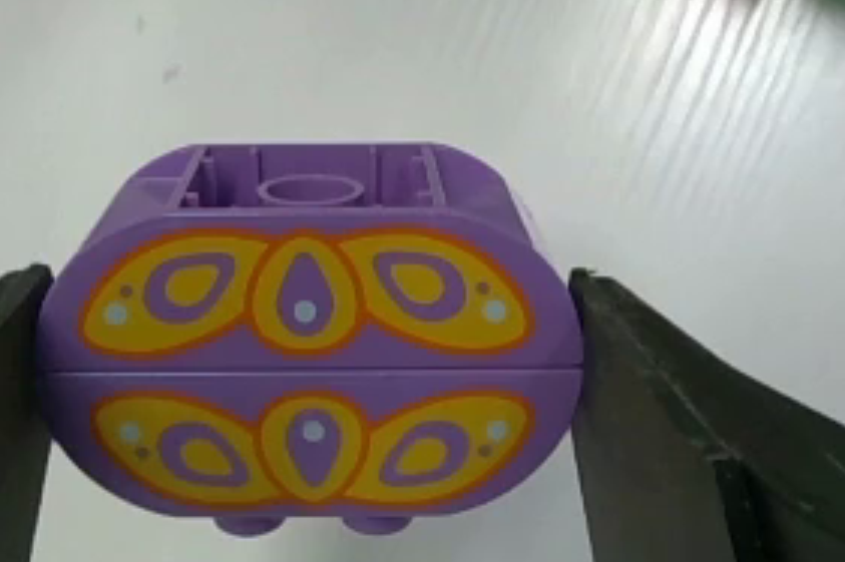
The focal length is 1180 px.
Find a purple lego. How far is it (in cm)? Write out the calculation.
Pixel: (290, 329)
Edge pixels: (37, 339), (578, 339)
Apparent span = 578 - 37 = 541 px
Real span ~ 6.1 cm
Distance = focal length * real span / apparent span = 1180 * 6.1 / 541 = 13.3 cm
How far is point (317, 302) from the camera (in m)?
0.13
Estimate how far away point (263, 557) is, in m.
0.29
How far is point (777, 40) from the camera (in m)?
0.26
